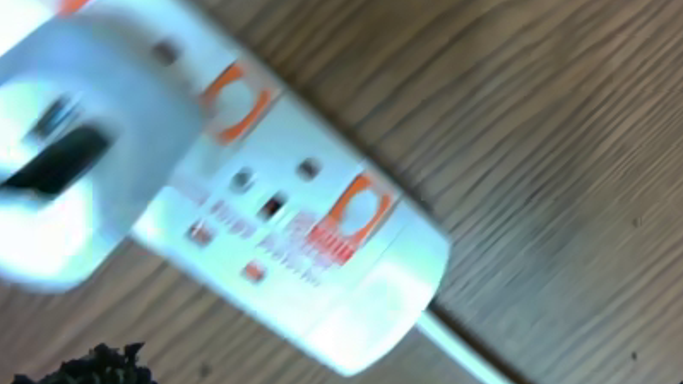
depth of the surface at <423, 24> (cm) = 19.4
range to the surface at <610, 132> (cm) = 21.4
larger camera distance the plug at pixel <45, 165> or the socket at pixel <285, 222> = socket
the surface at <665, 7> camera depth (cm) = 19.8
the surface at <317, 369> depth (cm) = 24.0
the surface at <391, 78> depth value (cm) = 19.9
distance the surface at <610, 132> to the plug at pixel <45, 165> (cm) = 19.4
